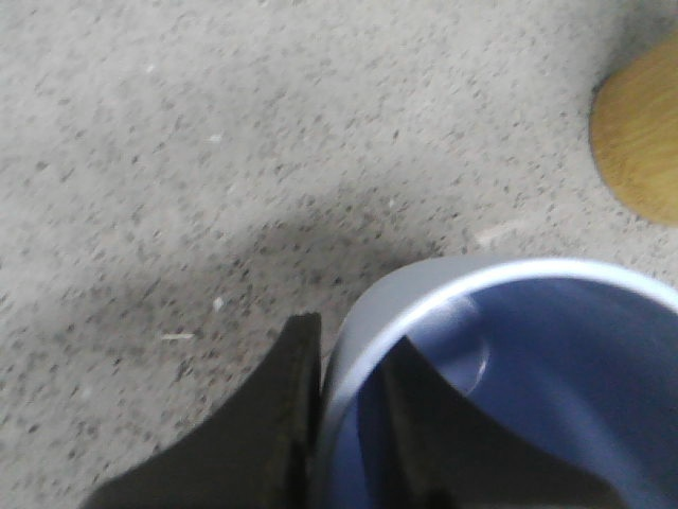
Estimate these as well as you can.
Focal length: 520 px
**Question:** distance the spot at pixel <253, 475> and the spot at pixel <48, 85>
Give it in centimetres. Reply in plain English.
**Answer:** From the spot at pixel <253, 475> to the spot at pixel <48, 85> it is 18.2 centimetres.

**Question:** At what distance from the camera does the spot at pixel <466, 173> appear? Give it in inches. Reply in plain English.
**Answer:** The depth of the spot at pixel <466, 173> is 8.7 inches.

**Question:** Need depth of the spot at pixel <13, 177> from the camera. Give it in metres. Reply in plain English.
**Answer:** The distance between the lens and the spot at pixel <13, 177> is 0.184 metres.

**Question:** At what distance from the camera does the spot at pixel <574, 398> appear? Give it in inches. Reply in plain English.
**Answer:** The spot at pixel <574, 398> is at a depth of 5.6 inches.

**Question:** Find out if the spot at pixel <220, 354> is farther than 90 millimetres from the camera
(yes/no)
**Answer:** yes

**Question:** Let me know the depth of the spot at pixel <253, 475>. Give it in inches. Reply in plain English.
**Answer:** The distance from the camera to the spot at pixel <253, 475> is 2.4 inches.

